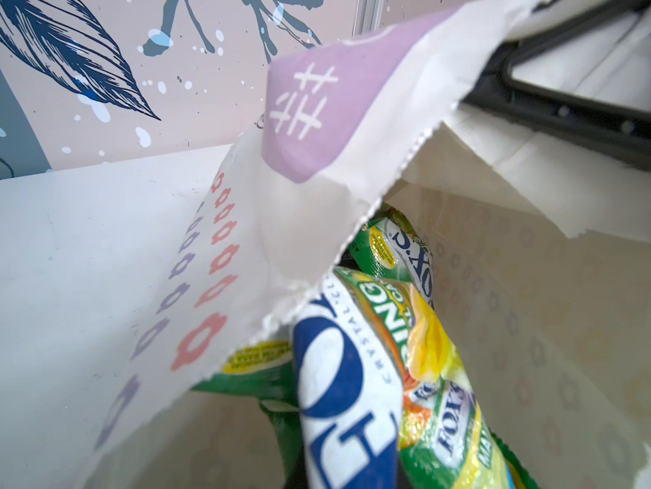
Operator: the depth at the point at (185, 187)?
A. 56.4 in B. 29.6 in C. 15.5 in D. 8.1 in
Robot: C.
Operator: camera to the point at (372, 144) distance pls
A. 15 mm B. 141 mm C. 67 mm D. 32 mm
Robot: C.
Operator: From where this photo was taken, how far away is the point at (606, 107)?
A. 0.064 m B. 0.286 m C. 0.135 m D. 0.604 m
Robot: A.
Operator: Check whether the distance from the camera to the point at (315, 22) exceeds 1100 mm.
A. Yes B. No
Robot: B.
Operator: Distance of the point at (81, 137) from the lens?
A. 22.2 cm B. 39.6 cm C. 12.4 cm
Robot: B.
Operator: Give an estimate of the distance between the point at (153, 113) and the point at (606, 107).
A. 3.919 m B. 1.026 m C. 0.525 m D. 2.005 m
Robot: C.
